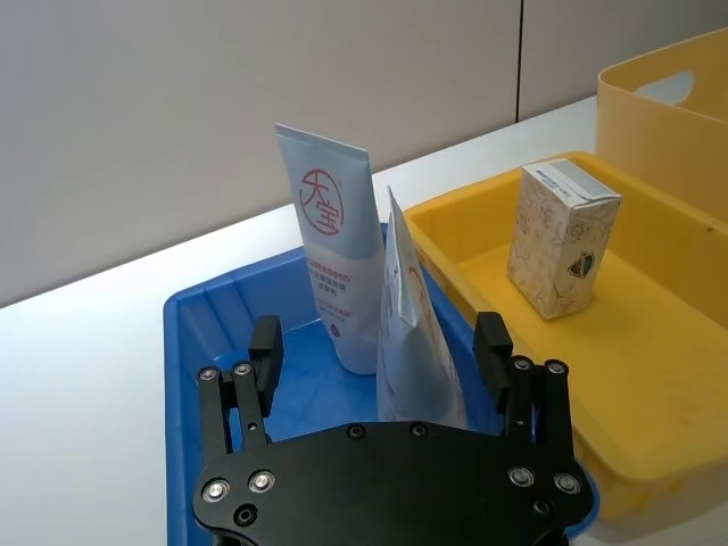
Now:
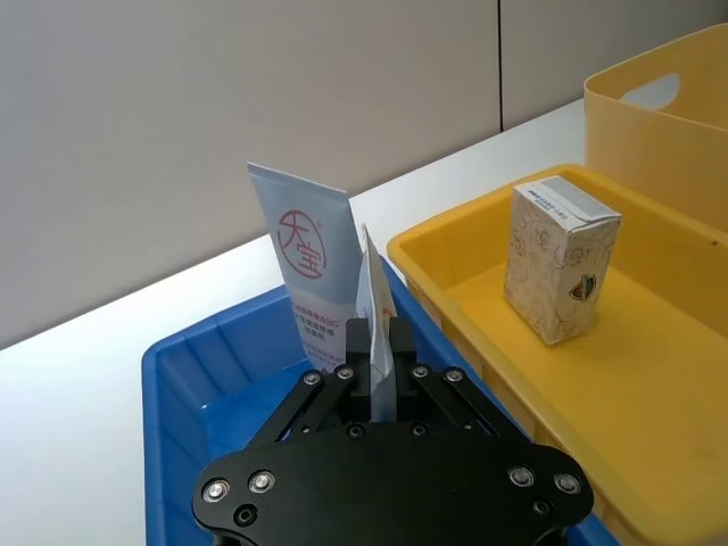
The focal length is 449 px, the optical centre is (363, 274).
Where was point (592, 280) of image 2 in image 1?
[590, 258]
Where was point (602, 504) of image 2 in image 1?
[583, 451]
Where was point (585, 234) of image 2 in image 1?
[586, 212]
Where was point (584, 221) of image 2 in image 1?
[586, 199]
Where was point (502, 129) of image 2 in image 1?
[517, 119]
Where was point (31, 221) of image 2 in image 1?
[60, 176]
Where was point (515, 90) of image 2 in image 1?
[532, 81]
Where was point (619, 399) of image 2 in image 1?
[608, 371]
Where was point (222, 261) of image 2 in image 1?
[238, 228]
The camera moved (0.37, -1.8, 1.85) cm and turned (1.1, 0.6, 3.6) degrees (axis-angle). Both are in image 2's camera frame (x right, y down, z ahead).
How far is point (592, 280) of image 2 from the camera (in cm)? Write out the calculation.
Same point in image 1: (590, 258)
Lens distortion: small
Without the rotation = (590, 258) rotated by (-1.1, -0.6, -3.6) degrees = (583, 253)
Disparity in y = 253 - 280 = -27 px
Pixels from centre = 253 - 274 = -21 px
Depth = (focal length * move down - pixels from centre * move ahead) / disparity = (449 * (-1.8) - (-21) * 1.85) / (-27) = (-808.2 - (-38.85)) / (-27) = -769.35 / (-27) = 28.5 cm
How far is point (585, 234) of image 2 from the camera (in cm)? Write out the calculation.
Same point in image 1: (586, 212)
Lens distortion: small
Without the rotation = (586, 212) rotated by (-1.1, -0.6, -3.6) degrees = (576, 207)
Disparity in y = 207 - 234 = -27 px
Pixels from centre = 207 - 274 = -67 px
Depth = (focal length * move down - pixels from centre * move ahead) / disparity = (449 * (-1.8) - (-67) * 1.85) / (-27) = (-808.2 - (-123.95)) / (-27) = -684.25 / (-27) = 25.3 cm
